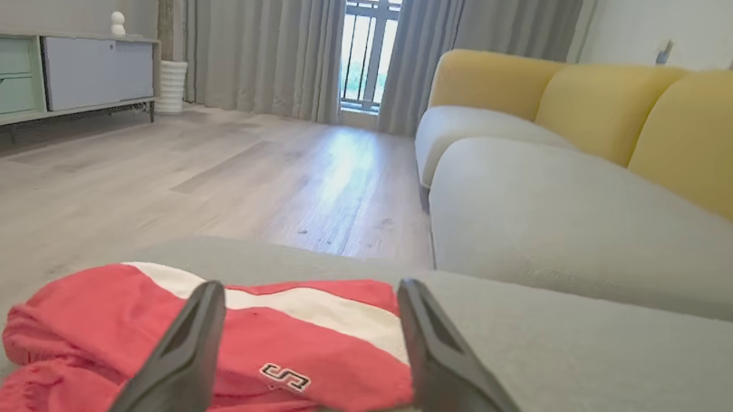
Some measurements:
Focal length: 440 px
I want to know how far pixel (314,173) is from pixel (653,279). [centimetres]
173.1 cm
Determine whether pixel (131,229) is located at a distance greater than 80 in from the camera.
no
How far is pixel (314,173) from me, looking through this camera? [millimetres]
2219 mm
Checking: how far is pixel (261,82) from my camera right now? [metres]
3.788 m
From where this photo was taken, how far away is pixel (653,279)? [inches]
25.0 in
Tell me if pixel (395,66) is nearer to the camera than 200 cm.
no
